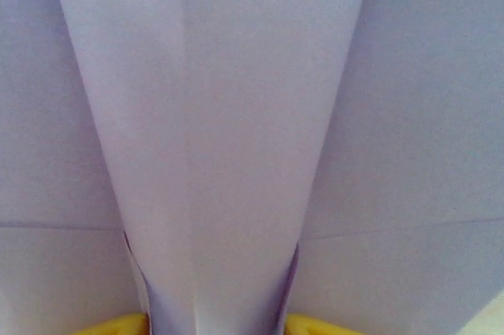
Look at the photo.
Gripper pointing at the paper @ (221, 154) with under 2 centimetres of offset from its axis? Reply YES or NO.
NO
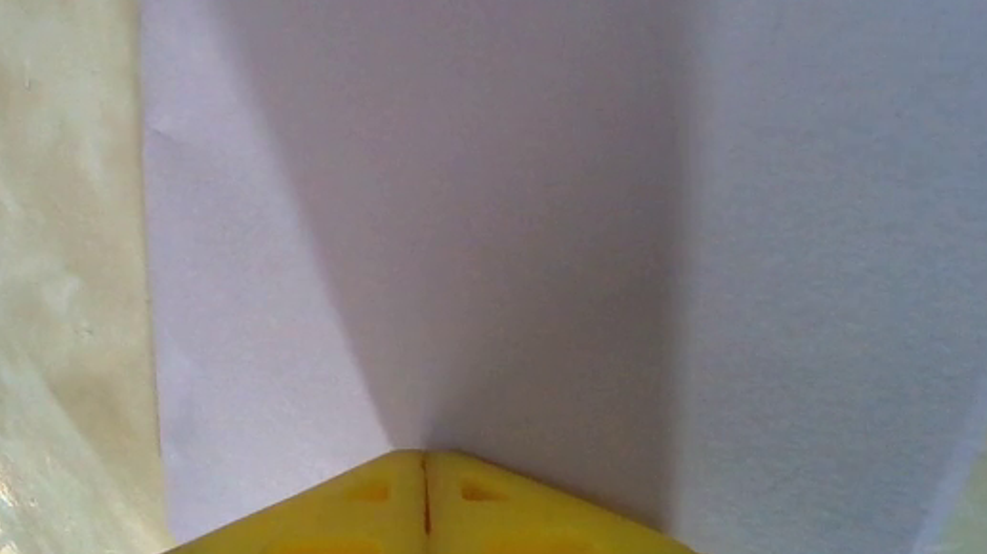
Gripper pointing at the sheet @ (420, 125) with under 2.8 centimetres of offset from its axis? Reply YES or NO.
NO
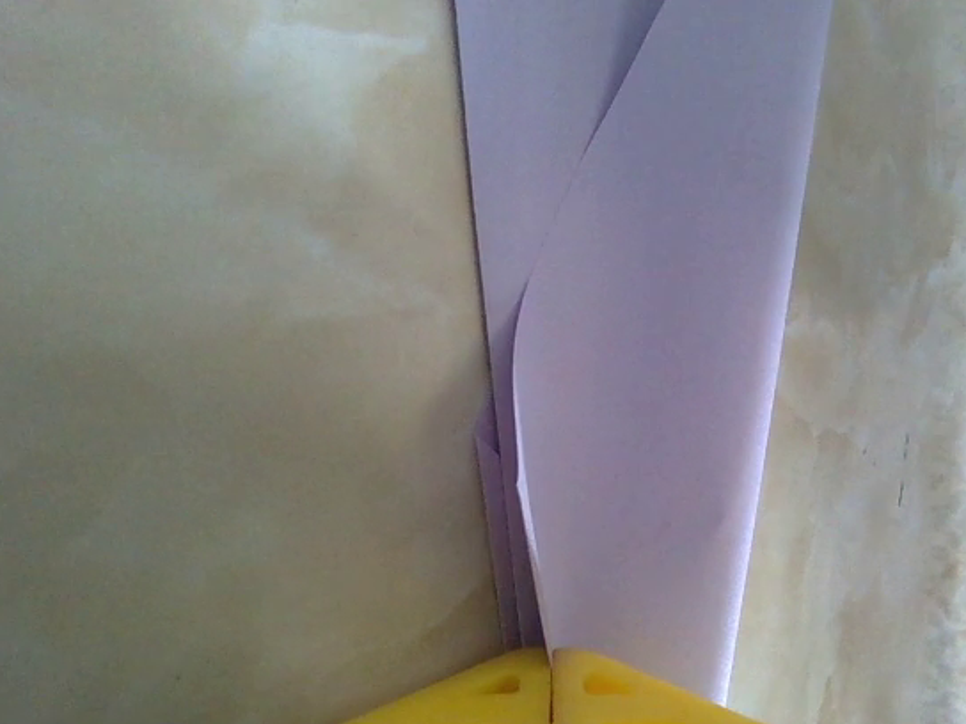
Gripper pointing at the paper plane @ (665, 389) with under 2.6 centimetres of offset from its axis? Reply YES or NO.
NO
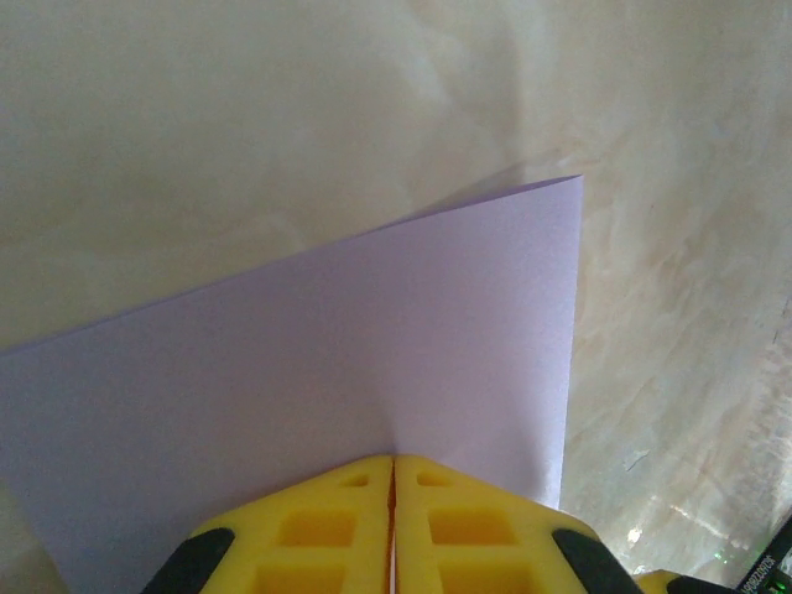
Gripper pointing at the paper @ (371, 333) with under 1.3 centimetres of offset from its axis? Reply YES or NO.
NO
